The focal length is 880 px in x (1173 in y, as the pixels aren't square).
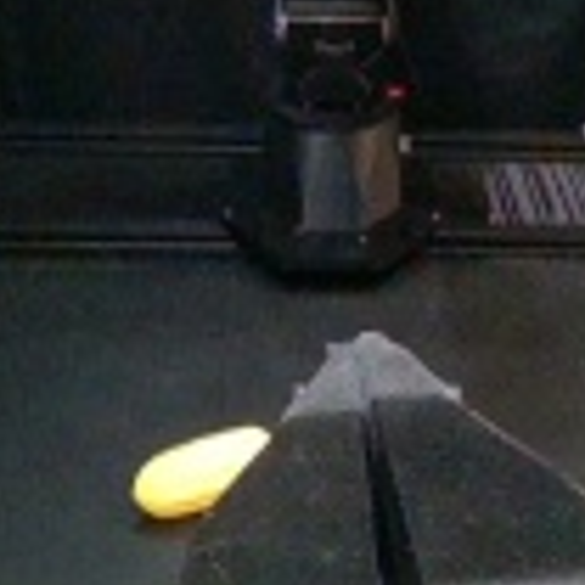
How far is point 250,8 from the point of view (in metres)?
1.01

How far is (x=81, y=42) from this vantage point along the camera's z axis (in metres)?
1.03

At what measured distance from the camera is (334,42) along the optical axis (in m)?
0.76

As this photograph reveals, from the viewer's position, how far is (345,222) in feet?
2.63

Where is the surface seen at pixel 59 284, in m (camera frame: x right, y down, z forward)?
(-0.214, -0.007, 0.821)

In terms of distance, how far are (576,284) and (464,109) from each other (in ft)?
0.99

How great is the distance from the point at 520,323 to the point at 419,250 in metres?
0.12

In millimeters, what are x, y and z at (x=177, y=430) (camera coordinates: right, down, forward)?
(-84, 75, 660)

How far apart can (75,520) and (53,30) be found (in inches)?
22.24

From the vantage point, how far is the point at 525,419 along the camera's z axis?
26.25 inches

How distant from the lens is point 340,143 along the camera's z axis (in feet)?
2.54

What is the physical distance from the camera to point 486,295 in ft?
2.56

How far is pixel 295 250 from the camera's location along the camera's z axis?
0.80 metres

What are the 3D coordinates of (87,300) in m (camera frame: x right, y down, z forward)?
(-0.182, 0.005, 0.796)

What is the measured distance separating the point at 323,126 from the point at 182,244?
16.8cm

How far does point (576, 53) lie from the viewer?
1006mm
